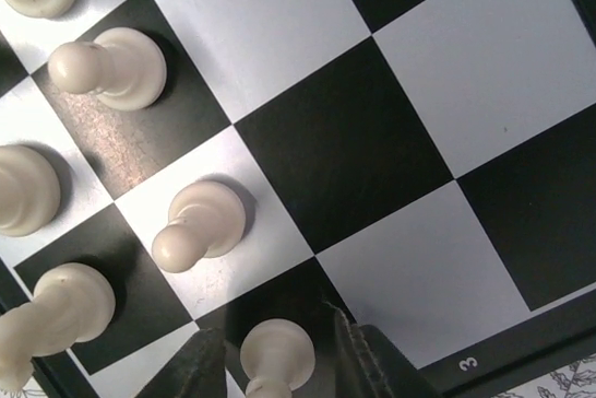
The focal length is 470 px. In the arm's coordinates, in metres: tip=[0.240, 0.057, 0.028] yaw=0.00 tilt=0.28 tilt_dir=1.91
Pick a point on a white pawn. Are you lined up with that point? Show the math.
White pawn: at (109, 68)
Going straight down, the gripper lands at: (289, 354)
Error right in the picture: about -0.028 m
Error up in the picture: about 0.056 m
Picture right, in the arm's axes = (cos(yaw), sin(yaw)) = (cos(0.00), sin(0.00)) = (1.000, 0.000)
Picture up, in the arm's axes = (-sin(yaw), cos(yaw)) = (0.000, 1.000)
Move = error right * picture right + error up * picture up = -0.028 * (1.000, 0.000) + 0.056 * (0.000, 1.000) = (-0.028, 0.056) m
New position = tip + move = (0.240, 0.057) + (-0.028, 0.056) = (0.212, 0.113) m
Distance to move = sqrt((-0.028)^2 + 0.056^2) = 0.063 m
Lined up (within 0.02 m)? 0.063 >= 0.02, so no
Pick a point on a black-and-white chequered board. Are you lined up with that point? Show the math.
Black-and-white chequered board: at (453, 90)
Going straight down, the gripper lands at: (289, 354)
Error right in the picture: about 0.031 m
Error up in the picture: about 0.052 m
Picture right, in the arm's axes = (cos(yaw), sin(yaw)) = (cos(0.00), sin(0.00)) = (1.000, 0.000)
Picture up, in the arm's axes = (-sin(yaw), cos(yaw)) = (0.000, 1.000)
Move = error right * picture right + error up * picture up = 0.031 * (1.000, 0.000) + 0.052 * (0.000, 1.000) = (0.031, 0.052) m
New position = tip + move = (0.240, 0.057) + (0.031, 0.052) = (0.271, 0.109) m
Distance to move = sqrt(0.031^2 + 0.052^2) = 0.061 m
Lined up (within 0.02 m)? 0.061 >= 0.02, so no
